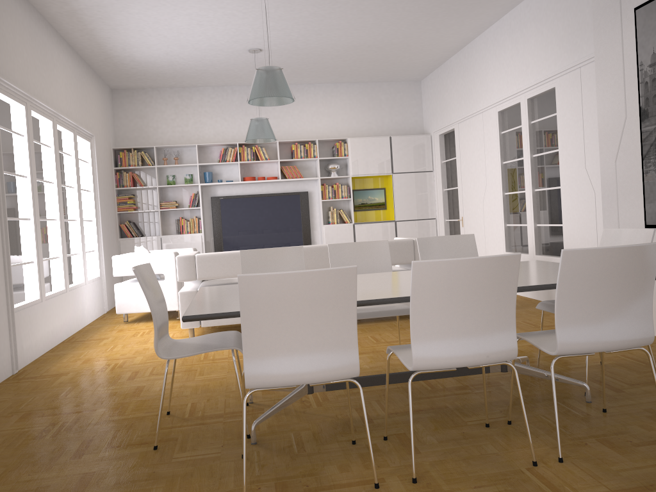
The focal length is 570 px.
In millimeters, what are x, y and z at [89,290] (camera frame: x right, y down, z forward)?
(-3036, 718, 7226)

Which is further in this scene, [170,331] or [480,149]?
[480,149]

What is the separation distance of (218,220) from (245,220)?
46 cm

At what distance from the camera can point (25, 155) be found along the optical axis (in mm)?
5423

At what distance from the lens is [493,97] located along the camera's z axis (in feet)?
24.6

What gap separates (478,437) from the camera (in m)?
2.79

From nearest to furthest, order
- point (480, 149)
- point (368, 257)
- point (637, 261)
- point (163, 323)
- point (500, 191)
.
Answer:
point (637, 261)
point (163, 323)
point (368, 257)
point (500, 191)
point (480, 149)

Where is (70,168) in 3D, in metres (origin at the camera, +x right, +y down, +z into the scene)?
(-3.15, -0.80, 6.95)

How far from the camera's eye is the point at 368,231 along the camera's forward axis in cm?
979

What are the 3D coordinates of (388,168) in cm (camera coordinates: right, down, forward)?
(105, -114, 982)

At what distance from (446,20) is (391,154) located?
3.06m

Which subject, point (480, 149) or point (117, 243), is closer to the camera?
point (480, 149)

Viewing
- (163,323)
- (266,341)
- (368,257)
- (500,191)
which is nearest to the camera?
(266,341)

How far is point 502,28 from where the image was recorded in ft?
23.4

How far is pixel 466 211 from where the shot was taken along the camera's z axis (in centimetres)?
865

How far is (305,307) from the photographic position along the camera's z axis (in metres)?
2.25

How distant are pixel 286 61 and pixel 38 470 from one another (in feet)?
22.5

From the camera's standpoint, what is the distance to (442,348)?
238 cm

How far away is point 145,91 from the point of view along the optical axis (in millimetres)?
9551

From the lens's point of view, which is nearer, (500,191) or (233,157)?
(500,191)

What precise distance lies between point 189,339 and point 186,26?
4.64 meters

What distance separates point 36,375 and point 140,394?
52.0 inches

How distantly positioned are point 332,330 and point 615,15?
4.14 m
